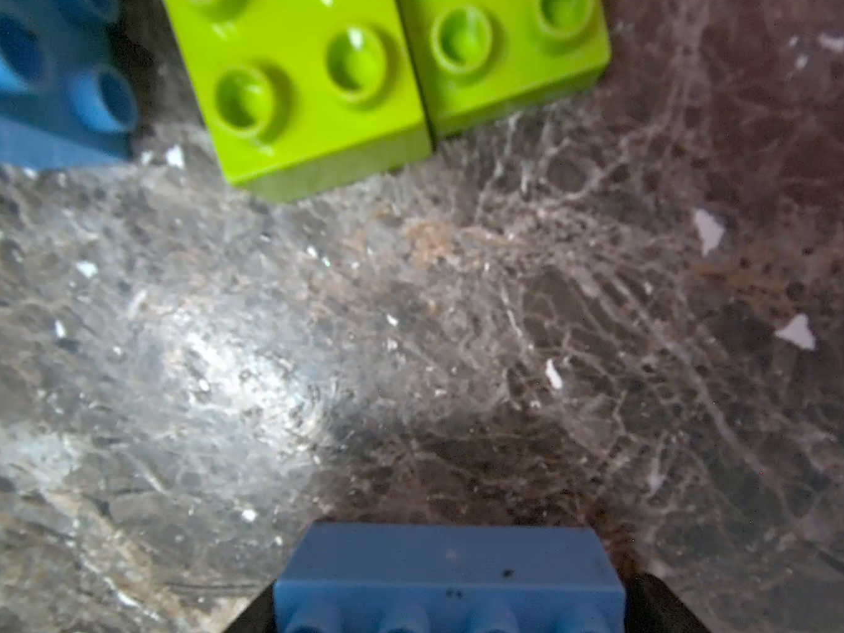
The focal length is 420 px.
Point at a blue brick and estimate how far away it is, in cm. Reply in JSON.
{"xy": [430, 620], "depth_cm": 7.4}
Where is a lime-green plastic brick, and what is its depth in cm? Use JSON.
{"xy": [294, 48], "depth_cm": 5.9}
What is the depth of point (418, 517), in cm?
9.3
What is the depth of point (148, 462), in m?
0.09
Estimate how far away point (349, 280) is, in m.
0.08
